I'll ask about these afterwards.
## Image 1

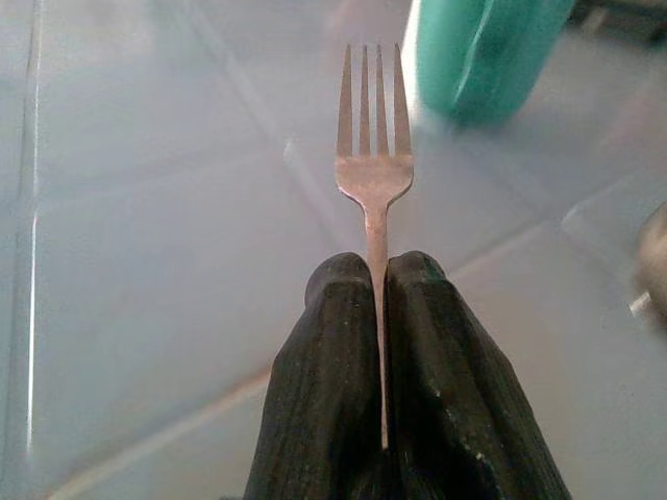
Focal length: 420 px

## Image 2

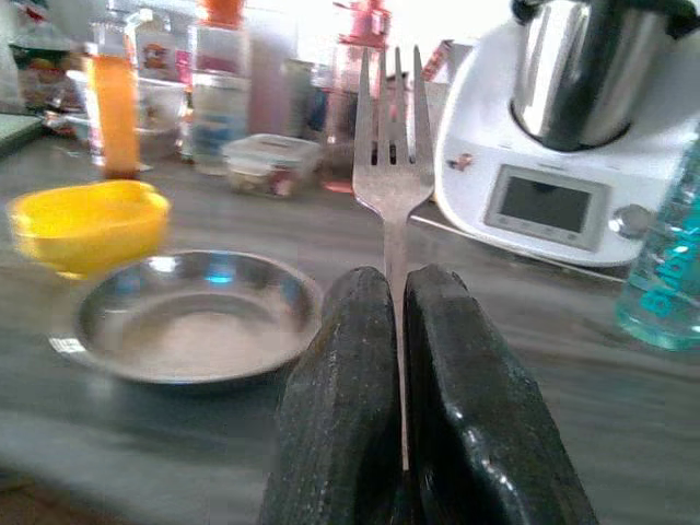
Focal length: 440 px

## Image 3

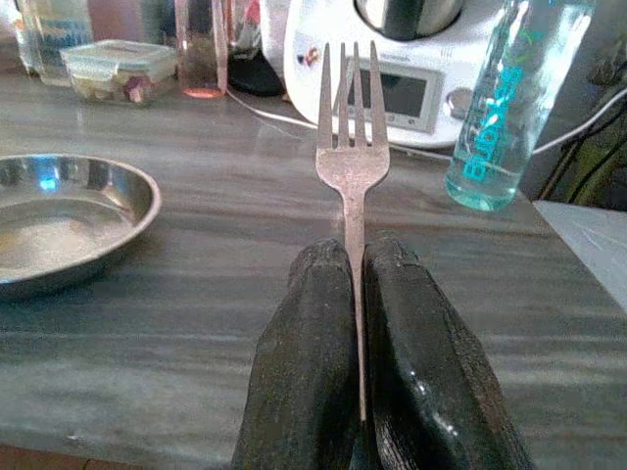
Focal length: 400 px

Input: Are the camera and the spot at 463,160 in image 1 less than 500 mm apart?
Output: yes
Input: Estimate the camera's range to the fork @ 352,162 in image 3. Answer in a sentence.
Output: I'd say 126 mm.
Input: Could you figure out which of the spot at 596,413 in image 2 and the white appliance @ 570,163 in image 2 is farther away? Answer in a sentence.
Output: The white appliance @ 570,163 in image 2 is further.
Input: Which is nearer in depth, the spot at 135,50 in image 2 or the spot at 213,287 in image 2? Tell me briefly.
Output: The spot at 213,287 in image 2, it seems.
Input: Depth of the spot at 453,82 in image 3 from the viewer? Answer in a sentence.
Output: The depth is 488 mm.
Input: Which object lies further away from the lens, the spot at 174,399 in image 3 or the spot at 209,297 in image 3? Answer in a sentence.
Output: I'd go with the spot at 209,297 in image 3.
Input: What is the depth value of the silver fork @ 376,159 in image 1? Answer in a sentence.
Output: It's about 128 mm away.
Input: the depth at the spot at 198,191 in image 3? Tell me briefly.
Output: About 346 mm from the camera.
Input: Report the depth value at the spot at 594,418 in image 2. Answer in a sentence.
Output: It's about 282 mm away.
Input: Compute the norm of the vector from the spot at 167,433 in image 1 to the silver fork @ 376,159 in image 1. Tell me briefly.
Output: Close to 95 mm.
